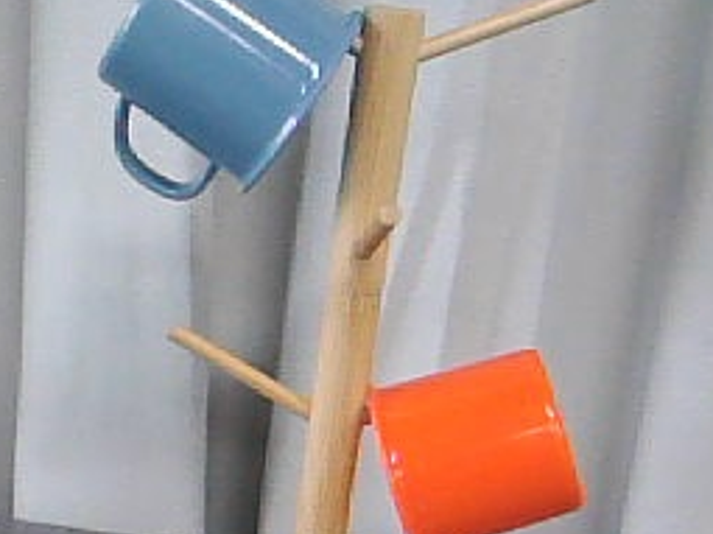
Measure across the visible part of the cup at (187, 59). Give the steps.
Real span ≈ 6.7 cm
Edges: (125, 21), (294, 126)
Span in pixels = √((294 - 125)² + (126 - 21)²) = 199 px
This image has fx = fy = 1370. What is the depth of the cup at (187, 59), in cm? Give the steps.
Depth = focal length × real span / span in pixels = 1370 × 6.7 / 199 = 46.1 cm
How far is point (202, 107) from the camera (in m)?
0.470
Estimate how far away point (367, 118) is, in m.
0.476
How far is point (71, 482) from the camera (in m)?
0.728
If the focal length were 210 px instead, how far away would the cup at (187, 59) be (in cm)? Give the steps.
Depth = focal length × real span / span in pixels = 210 × 6.7 / 199 = 7.1 cm
